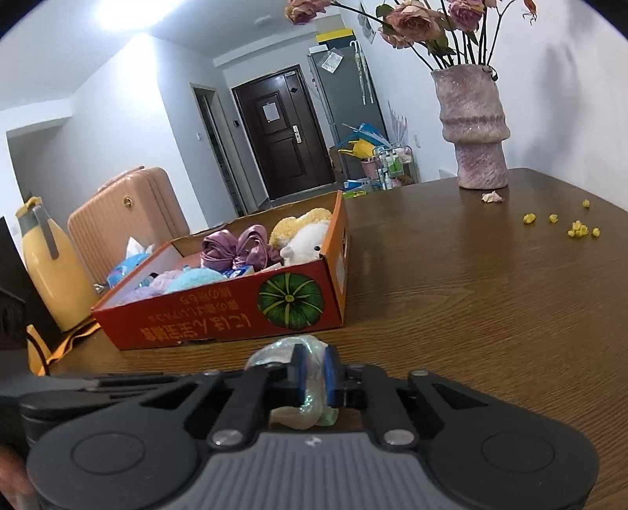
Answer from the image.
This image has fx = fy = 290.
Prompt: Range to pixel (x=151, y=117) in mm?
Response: 2268

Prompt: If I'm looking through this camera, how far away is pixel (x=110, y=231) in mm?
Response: 574

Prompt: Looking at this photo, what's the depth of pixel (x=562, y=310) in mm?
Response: 180

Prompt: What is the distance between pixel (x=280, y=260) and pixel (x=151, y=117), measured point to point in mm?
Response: 2966

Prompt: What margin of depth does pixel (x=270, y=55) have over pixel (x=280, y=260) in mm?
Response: 3222

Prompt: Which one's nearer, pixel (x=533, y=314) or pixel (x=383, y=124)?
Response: pixel (x=533, y=314)

